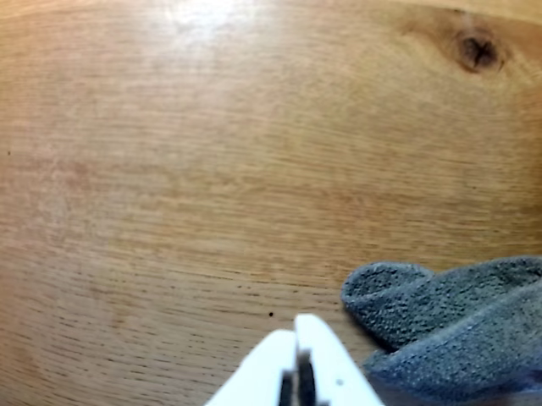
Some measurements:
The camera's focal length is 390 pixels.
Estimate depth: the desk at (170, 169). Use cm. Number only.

11.7

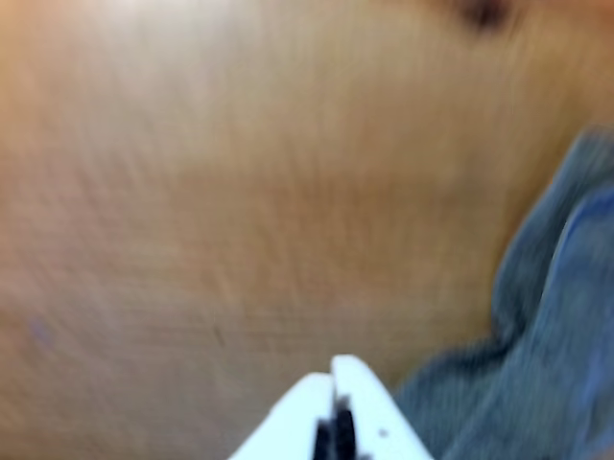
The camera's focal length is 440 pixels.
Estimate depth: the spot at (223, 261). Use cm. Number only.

16.4

